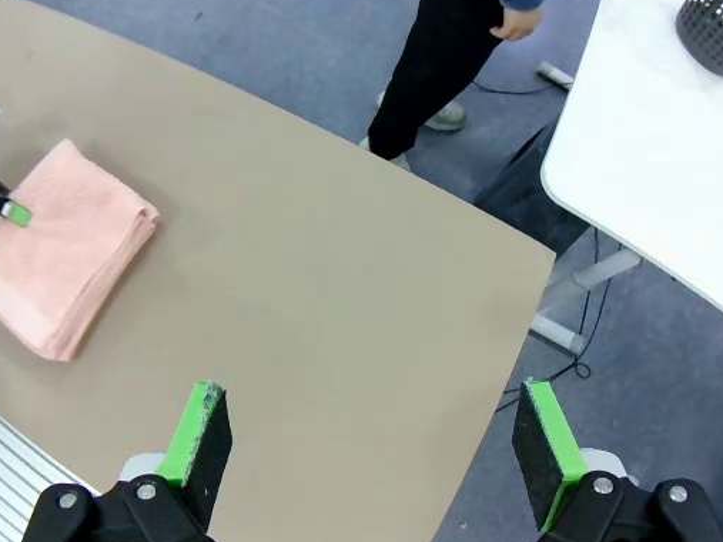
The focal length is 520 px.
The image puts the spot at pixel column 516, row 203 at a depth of 146.1 cm.
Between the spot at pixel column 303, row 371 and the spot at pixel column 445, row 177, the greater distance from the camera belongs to the spot at pixel column 445, row 177.
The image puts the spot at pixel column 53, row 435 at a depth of 58.3 cm.
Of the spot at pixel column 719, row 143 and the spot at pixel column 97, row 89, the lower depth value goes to the spot at pixel column 97, row 89.
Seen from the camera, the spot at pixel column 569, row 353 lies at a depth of 165.6 cm.
